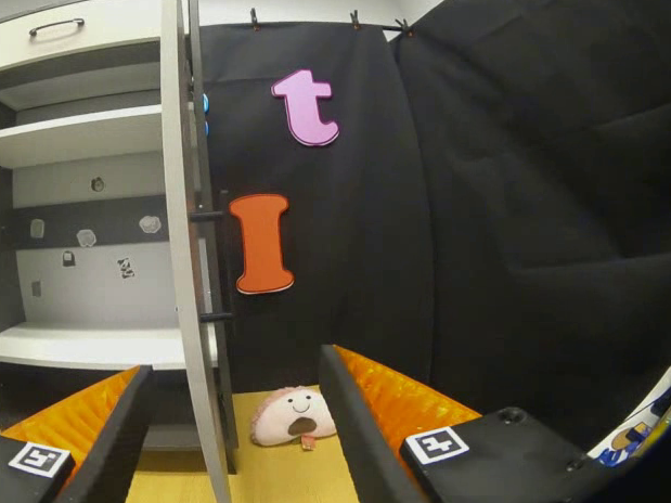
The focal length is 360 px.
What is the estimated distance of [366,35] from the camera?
96.0 cm

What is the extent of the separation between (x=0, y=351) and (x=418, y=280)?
1.009m

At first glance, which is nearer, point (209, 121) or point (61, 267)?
point (61, 267)

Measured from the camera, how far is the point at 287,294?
0.919 m

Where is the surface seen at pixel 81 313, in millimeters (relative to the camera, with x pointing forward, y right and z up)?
(607, -543, -177)

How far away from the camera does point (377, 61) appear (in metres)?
0.961

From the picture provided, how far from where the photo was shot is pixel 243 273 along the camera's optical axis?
0.883m

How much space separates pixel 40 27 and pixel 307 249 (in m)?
0.855

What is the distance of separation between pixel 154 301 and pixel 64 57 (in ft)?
1.948

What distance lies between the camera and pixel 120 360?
16.90 inches

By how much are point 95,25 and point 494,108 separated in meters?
0.936

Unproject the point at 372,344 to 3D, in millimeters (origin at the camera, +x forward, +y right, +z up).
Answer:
(980, 119, -302)

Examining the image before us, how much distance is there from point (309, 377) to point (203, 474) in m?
0.488

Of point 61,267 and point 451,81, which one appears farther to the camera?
point 451,81

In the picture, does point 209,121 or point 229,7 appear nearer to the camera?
point 209,121

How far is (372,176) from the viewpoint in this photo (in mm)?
961

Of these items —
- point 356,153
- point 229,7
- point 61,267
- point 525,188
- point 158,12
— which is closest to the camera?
point 158,12

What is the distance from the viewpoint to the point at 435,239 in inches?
39.43

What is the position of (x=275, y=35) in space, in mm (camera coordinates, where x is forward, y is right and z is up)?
(873, -134, 754)

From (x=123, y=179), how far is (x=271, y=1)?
144.2 centimetres

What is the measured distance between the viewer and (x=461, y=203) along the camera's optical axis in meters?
0.922

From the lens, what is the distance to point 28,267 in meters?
0.540

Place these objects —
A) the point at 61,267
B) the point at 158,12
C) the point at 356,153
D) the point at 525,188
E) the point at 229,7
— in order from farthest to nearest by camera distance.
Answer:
the point at 229,7, the point at 356,153, the point at 525,188, the point at 61,267, the point at 158,12
